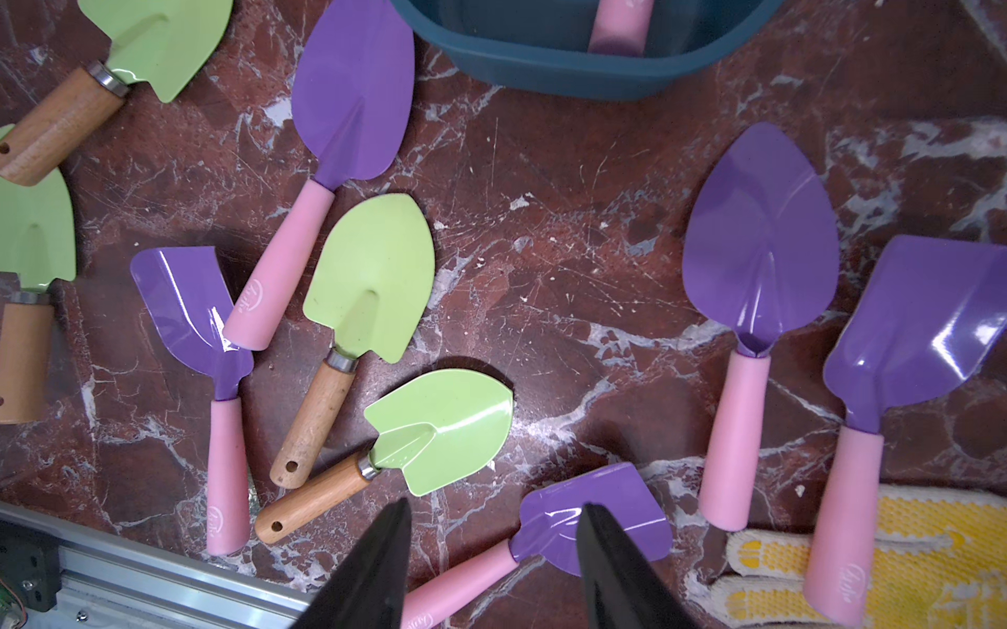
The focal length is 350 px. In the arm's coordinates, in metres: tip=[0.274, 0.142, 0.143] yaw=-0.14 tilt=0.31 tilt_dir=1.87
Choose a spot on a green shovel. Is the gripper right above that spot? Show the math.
Green shovel: at (442, 420)
Spot straight below the gripper: (523, 359)
Gap right in the image ≈ -0.054 m
Gap up in the image ≈ -0.043 m
Image right, in the arm's axes = (cos(yaw), sin(yaw)) = (cos(-0.14), sin(-0.14)) = (0.990, -0.140)
Image up, in the arm's axes = (-sin(yaw), cos(yaw)) = (0.140, 0.990)
Move = gap right × image right + gap up × image up = -0.054 × (0.990, -0.140) + (-0.043) × (0.140, 0.990) = (-0.059, -0.035) m
New position = tip + move = (0.274, 0.142) + (-0.059, -0.035) = (0.215, 0.107) m
Length of the move = √((-0.059)² + (-0.035)²) = 0.069 m
Lined up (within 0.02 m)? 0.069 ≥ 0.02, so no
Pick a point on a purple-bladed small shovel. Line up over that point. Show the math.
Purple-bladed small shovel: at (351, 99)
Spot straight below the gripper: (523, 359)
Gap right in the image ≈ -0.103 m
Gap up in the image ≈ 0.145 m
Image right, in the arm's axes = (cos(yaw), sin(yaw)) = (cos(-0.14), sin(-0.14)) = (0.990, -0.140)
Image up, in the arm's axes = (-sin(yaw), cos(yaw)) = (0.140, 0.990)
Move = gap right × image right + gap up × image up = -0.103 × (0.990, -0.140) + 0.145 × (0.140, 0.990) = (-0.082, 0.158) m
New position = tip + move = (0.274, 0.142) + (-0.082, 0.158) = (0.192, 0.300) m
Length of the move = √((-0.082)² + 0.158²) = 0.178 m
Already lined up (within 0.02 m)? 0.178 ≥ 0.02, so no
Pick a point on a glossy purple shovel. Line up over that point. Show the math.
Glossy purple shovel: at (176, 273)
Spot straight below the gripper: (523, 359)
Gap right in the image ≈ -0.222 m
Gap up in the image ≈ 0.049 m
Image right, in the arm's axes = (cos(yaw), sin(yaw)) = (cos(-0.14), sin(-0.14)) = (0.990, -0.140)
Image up, in the arm's axes = (-sin(yaw), cos(yaw)) = (0.140, 0.990)
Move = gap right × image right + gap up × image up = -0.222 × (0.990, -0.140) + 0.049 × (0.140, 0.990) = (-0.213, 0.080) m
New position = tip + move = (0.274, 0.142) + (-0.213, 0.080) = (0.061, 0.222) m
Length of the move = √((-0.213)² + 0.080²) = 0.228 m
Already lined up (within 0.02 m)? 0.228 ≥ 0.02, so no
